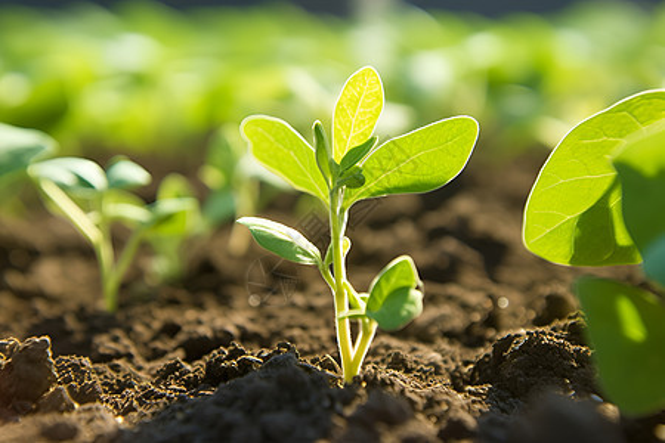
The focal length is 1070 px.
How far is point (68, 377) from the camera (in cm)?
37.2
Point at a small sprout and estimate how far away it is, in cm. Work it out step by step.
Location: (348, 186)
Endpoints: (348, 381), (362, 68)
Apparent span = √((362 - 348)² + (381 - 68)²) = 313 px
Actual span ≈ 10.0 cm
Distance from the camera = focal length × actual span / apparent span = 1070 × 10.0 / 313 = 34.2 cm
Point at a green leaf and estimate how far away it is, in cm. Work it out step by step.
Location: (417, 160)
Endpoints: (345, 195), (478, 130)
Apparent span = √((478 - 345)² + (195 - 130)²) = 148 px
Actual span ≈ 4.7 cm
Distance from the camera = focal length × actual span / apparent span = 1070 × 4.7 / 148 = 34.0 cm
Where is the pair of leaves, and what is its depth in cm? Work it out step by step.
Location: (353, 130)
Endpoints: (244, 136), (472, 148)
Apparent span = √((472 - 244)² + (148 - 136)²) = 228 px
Actual span ≈ 7.3 cm
Distance from the camera = focal length × actual span / apparent span = 1070 × 7.3 / 228 = 34.3 cm
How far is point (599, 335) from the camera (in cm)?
31.6
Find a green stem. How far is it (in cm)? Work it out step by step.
Location: (340, 284)
Endpoints: (334, 189), (346, 381)
Apparent span = √((346 - 334)² + (381 - 189)²) = 192 px
Actual span ≈ 6.3 cm
Distance from the camera = focal length × actual span / apparent span = 1070 × 6.3 / 192 = 35.1 cm
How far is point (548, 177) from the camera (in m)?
0.341
